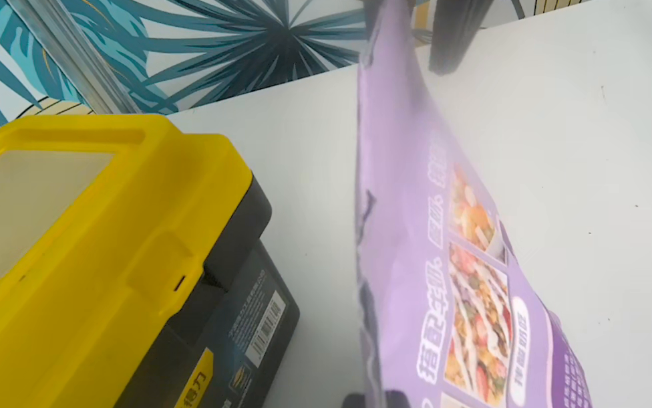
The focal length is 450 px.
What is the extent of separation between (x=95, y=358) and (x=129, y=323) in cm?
1.6

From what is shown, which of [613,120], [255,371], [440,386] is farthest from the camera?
[613,120]

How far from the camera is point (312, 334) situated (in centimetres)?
34.1

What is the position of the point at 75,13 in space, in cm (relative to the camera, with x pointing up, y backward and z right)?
(23.1, -58.8, -31.5)

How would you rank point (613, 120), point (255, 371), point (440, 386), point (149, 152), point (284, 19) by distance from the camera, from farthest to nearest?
1. point (284, 19)
2. point (613, 120)
3. point (255, 371)
4. point (149, 152)
5. point (440, 386)

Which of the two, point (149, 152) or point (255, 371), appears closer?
point (149, 152)

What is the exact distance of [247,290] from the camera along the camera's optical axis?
28.7cm

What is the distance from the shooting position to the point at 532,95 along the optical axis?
42.0 centimetres

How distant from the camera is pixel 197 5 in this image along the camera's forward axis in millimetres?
574

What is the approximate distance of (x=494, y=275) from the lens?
0.497 ft

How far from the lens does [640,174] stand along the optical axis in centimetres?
32.5

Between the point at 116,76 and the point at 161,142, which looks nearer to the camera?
the point at 161,142

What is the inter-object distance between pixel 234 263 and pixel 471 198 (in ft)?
0.47

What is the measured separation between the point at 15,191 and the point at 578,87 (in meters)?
0.44

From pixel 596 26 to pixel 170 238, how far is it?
0.48 meters

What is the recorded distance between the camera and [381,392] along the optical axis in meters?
0.09

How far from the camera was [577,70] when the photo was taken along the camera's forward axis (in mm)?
422

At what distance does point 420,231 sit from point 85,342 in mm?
140

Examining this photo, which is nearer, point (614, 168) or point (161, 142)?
point (161, 142)

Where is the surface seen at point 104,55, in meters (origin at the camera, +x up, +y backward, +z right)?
(0.193, -0.630, -0.298)

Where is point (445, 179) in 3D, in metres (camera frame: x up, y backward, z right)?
(0.008, -0.150, 0.041)

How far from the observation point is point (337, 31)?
1.935 ft

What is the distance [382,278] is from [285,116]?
1.488 ft
